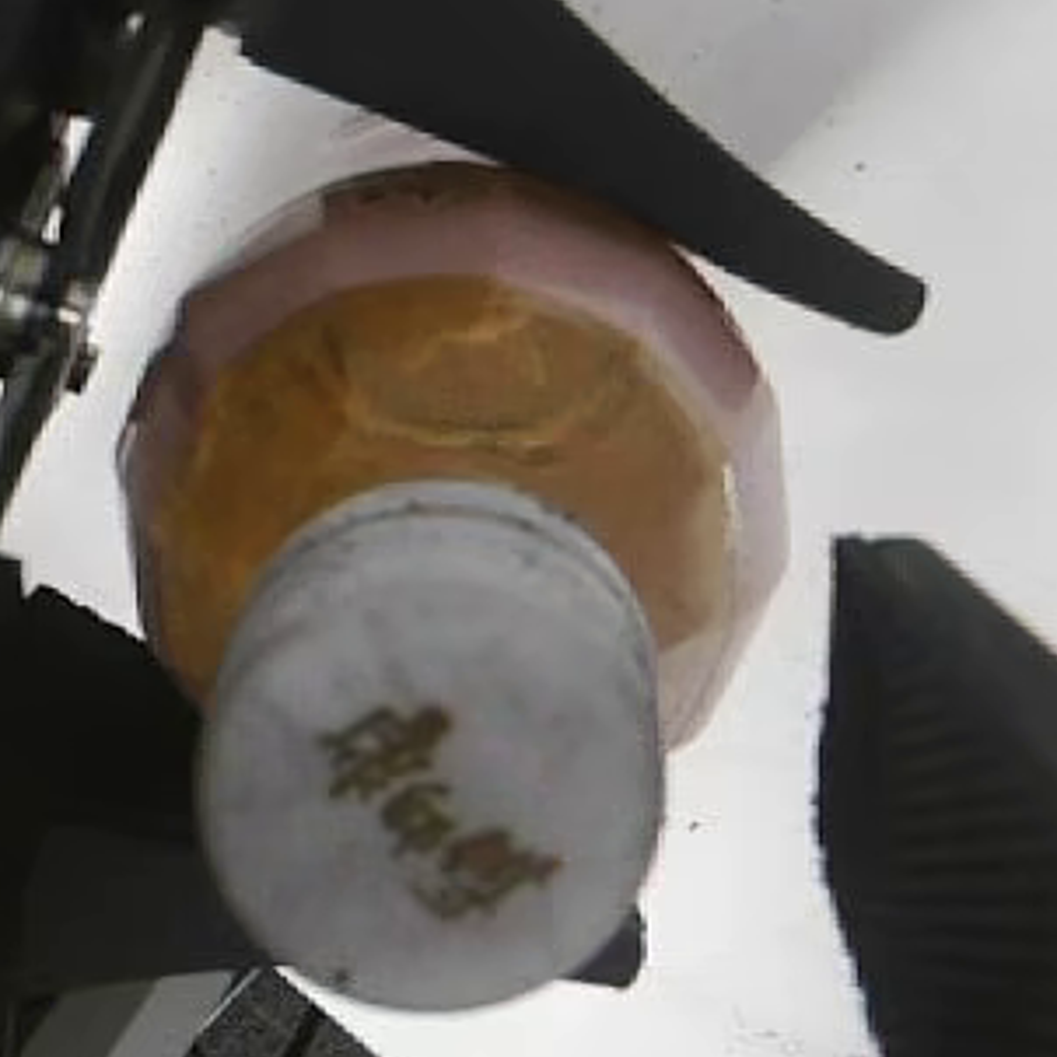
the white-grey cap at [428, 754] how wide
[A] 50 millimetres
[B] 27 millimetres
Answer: [B]
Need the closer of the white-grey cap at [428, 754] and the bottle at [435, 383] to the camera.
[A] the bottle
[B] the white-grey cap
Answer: [B]
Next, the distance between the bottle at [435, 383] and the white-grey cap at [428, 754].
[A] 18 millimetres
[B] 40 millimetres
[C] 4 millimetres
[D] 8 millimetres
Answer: [B]
